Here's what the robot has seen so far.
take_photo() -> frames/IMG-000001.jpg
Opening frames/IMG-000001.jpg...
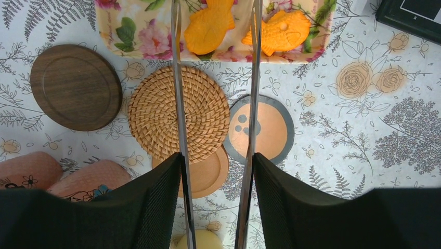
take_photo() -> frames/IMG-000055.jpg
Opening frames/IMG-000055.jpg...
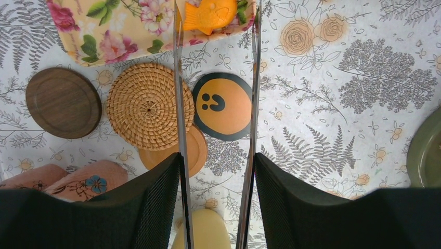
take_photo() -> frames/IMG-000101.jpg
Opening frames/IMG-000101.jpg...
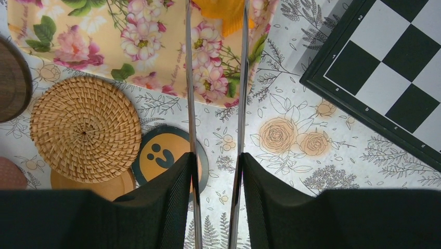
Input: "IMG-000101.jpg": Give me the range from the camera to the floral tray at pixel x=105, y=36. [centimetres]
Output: 20.1
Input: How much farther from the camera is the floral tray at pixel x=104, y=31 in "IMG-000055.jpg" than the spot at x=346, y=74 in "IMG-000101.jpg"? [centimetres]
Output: 5.5
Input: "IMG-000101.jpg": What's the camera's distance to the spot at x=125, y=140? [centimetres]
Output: 22.2
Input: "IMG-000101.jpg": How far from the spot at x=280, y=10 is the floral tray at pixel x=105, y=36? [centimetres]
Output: 16.1
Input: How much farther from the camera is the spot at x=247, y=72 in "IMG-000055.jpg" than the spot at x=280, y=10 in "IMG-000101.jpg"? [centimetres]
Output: 7.1
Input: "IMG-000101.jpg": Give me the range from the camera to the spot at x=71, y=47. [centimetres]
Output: 20.4
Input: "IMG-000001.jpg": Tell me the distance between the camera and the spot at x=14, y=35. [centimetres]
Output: 21.4
